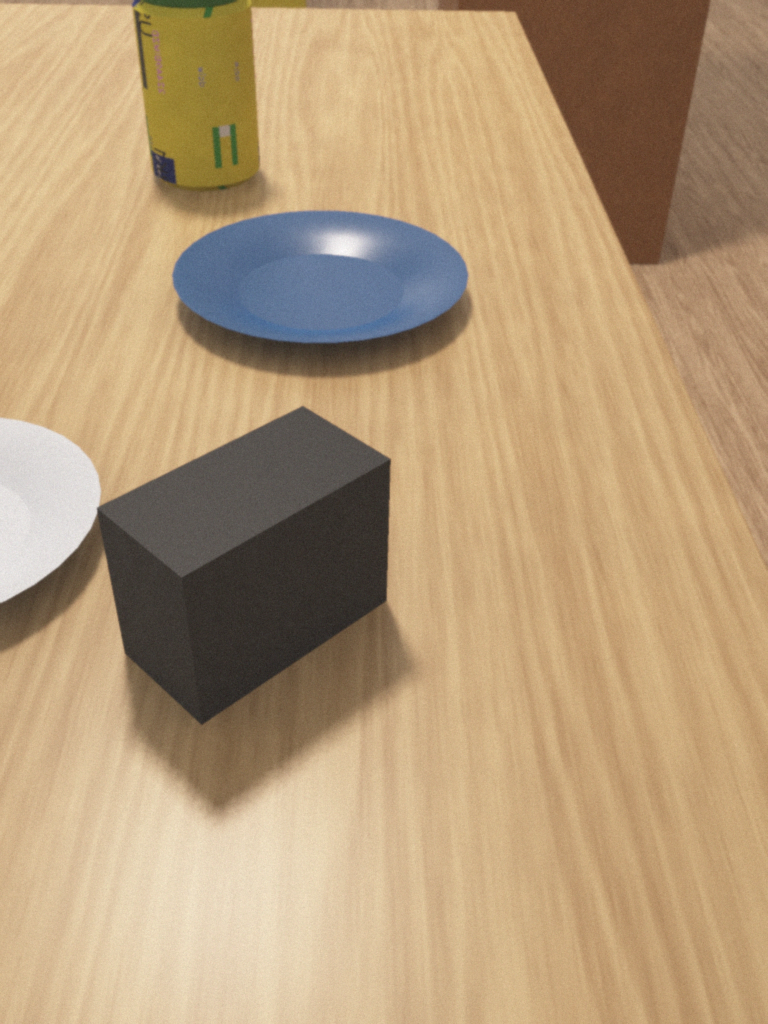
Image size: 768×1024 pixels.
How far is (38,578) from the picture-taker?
17.18 inches

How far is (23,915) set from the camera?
1.110ft

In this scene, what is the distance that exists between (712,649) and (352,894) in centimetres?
18.6

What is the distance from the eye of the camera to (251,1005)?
1.040ft

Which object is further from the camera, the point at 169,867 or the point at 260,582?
the point at 260,582

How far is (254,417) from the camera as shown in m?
0.565

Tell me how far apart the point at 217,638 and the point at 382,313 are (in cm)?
32.2

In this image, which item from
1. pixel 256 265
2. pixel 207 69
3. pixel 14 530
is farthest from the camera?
pixel 207 69

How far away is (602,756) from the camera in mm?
392

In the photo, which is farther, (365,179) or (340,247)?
(365,179)

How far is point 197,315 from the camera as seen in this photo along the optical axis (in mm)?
652

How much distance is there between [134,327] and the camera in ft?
2.096

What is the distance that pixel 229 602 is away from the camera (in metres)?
0.378

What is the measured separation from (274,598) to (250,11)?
536 mm

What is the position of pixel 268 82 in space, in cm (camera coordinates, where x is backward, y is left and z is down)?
(-102.0, 11.2, -41.7)

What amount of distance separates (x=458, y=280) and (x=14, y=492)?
0.304 metres

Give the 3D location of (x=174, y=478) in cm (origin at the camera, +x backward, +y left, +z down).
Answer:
(-39.6, 7.9, -1.3)
